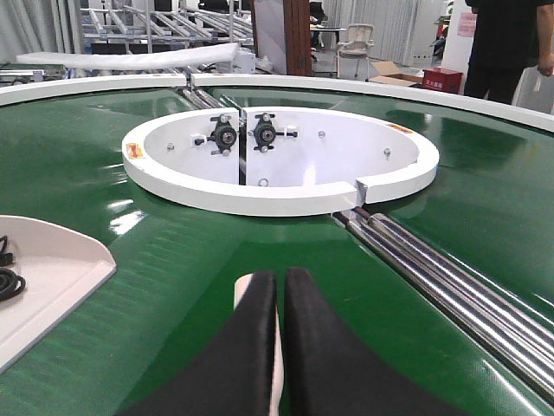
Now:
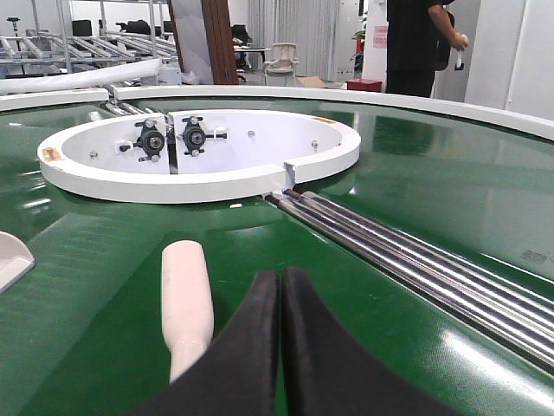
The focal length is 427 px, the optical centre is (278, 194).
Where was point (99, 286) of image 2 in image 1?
[173, 301]
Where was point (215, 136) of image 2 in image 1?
[285, 134]
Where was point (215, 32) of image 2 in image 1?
[293, 18]
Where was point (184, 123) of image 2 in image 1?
[257, 119]
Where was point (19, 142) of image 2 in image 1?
[104, 129]
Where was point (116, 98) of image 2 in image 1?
[193, 84]
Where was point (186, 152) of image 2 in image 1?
[256, 147]
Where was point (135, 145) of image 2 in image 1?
[209, 139]
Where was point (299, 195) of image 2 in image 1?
[368, 215]
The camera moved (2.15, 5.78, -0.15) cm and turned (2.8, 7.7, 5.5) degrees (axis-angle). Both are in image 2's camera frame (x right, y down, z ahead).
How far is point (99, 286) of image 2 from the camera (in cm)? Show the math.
In image 1: (173, 301)
Lens distortion: small
Without the rotation = (173, 301) rotated by (-2.8, -7.7, -5.5) degrees = (120, 342)
Shift in y = 342 − 286 = 56 px
Pixels from centre = 342 − 194 = 148 px
Depth = (focal length × move down − pixels from centre × move ahead) / shift = (427 × 5.78 − 148 × (-0.15)) / 56 = (2468.06 − (-22.2)) / 56 = 2490.26 / 56 = 44.5 cm
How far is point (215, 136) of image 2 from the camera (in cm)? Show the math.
In image 1: (285, 134)
Lens distortion: small
Without the rotation = (285, 134) rotated by (-2.8, -7.7, -5.5) degrees = (223, 157)
Shift in y = 157 − 136 = 21 px
Pixels from centre = 157 − 194 = -37 px
Depth = (focal length × move down − pixels from centre × move ahead) / shift = (427 × 5.78 − (-37) × (-0.15)) / 21 = (2468.06 − 5.55) / 21 = 2462.51 / 21 = 117.3 cm
